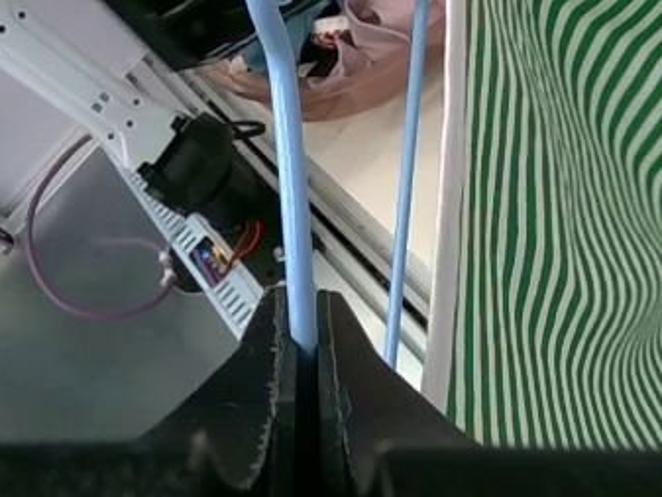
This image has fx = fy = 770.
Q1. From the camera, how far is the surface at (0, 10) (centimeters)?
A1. I'd say 54.4 centimeters.

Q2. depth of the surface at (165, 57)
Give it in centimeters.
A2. Estimated at 22.5 centimeters.

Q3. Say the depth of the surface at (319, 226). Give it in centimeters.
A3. 72.5 centimeters from the camera.

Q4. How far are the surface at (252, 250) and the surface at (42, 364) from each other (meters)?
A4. Looks like 0.285 meters.

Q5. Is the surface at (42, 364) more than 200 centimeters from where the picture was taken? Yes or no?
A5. no

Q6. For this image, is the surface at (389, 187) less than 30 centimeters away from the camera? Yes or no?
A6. no

